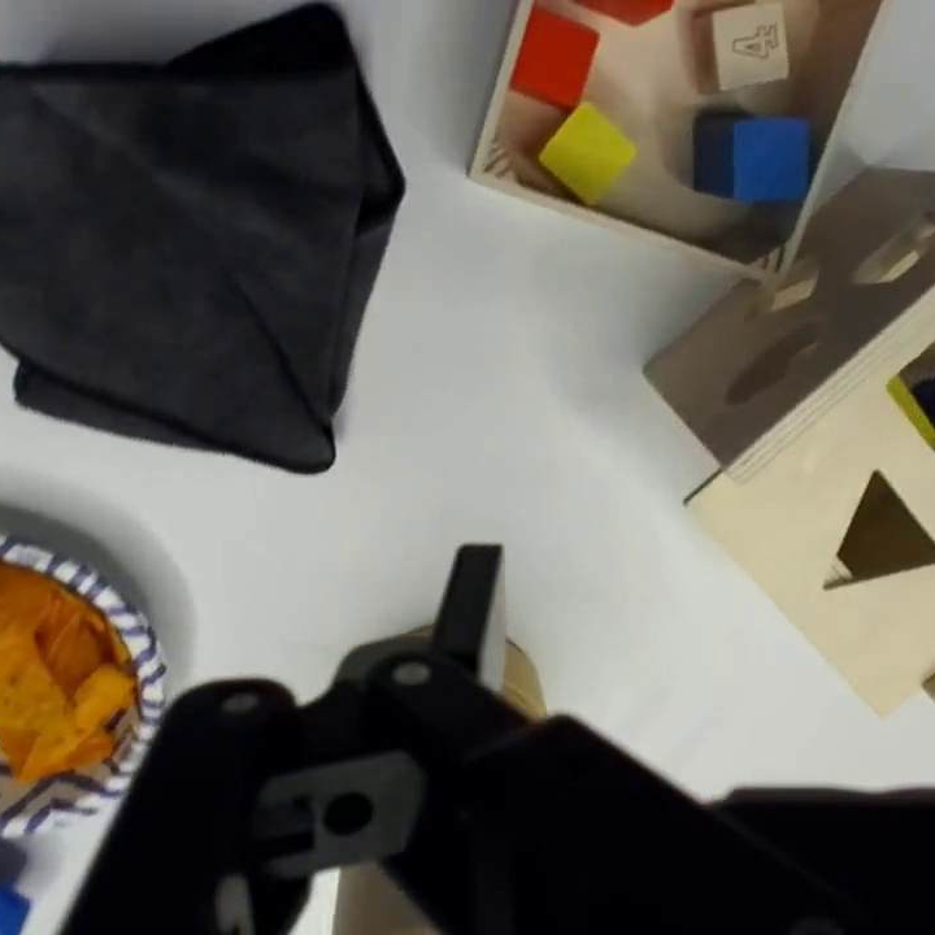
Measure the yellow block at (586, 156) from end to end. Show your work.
Real span: about 3.1 cm
Edges: (562, 183), (614, 125)
Span in pixels = sqrt((614 - 562)^2 + (183 - 125)^2) = 78 px
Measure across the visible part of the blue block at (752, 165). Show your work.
Real span: about 3.2 cm
Edges: (752, 116), (752, 201)
Span in pixels = 201 - 116 = 85 px
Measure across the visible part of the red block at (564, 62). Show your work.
Real span: about 2.8 cm
Edges: (521, 48), (589, 71)
Span in pixels = sqrt((589 - 521)^2 + (71 - 48)^2) = 72 px
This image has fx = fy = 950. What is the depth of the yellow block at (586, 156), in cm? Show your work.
Depth = focal length * real span / span in pixels = 950 * 3.1 / 78 = 37.8 cm
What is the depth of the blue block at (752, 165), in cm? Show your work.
Depth = focal length * real span / span in pixels = 950 * 3.2 / 85 = 35.8 cm
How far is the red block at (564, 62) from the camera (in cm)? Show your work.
Depth = focal length * real span / span in pixels = 950 * 2.8 / 72 = 36.9 cm
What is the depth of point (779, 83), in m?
0.41
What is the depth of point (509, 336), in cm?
44.0
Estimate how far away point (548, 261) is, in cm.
43.2
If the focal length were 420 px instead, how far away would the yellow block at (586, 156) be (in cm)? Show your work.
Depth = focal length * real span / span in pixels = 420 * 3.1 / 78 = 16.7 cm
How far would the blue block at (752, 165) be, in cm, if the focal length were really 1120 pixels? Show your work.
Depth = focal length * real span / span in pixels = 1120 * 3.2 / 85 = 42.2 cm
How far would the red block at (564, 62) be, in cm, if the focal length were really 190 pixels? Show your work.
Depth = focal length * real span / span in pixels = 190 * 2.8 / 72 = 7.4 cm
